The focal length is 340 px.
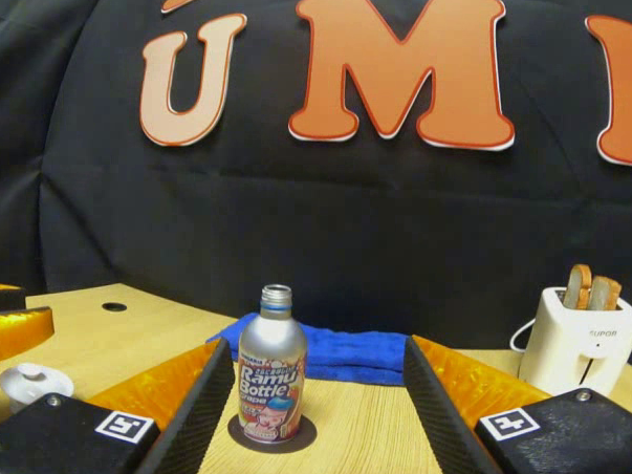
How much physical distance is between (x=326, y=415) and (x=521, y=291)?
34.8 cm

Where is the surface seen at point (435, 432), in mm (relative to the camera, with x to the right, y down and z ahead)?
(41, 79, 92)

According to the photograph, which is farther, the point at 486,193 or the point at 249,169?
the point at 249,169

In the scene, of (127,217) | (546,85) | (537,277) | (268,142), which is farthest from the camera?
(127,217)

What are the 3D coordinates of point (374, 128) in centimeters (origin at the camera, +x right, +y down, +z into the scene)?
(8.7, -17.9, 46.2)

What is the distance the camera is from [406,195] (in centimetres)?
47.3

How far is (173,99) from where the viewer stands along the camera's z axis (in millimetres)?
557

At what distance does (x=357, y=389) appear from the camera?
40.3 centimetres

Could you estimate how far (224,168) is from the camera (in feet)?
1.801

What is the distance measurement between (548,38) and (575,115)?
0.147 metres

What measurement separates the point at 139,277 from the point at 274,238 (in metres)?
0.348

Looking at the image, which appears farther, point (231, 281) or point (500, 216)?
point (231, 281)

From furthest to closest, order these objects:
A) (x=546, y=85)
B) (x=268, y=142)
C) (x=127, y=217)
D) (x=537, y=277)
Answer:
(x=127, y=217), (x=268, y=142), (x=537, y=277), (x=546, y=85)

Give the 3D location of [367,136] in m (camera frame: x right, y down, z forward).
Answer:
(0.076, -0.166, 0.468)

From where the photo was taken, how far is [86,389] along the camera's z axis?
28.7 centimetres

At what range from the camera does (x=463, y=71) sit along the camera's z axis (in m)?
0.393

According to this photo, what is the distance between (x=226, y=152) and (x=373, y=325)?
0.413 m

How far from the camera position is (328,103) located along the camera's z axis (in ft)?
1.550

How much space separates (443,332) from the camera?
512mm

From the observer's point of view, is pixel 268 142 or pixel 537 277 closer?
pixel 537 277

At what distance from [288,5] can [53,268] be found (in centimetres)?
87.3

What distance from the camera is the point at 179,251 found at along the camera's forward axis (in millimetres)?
616

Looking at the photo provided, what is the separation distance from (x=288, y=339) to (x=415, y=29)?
503 mm
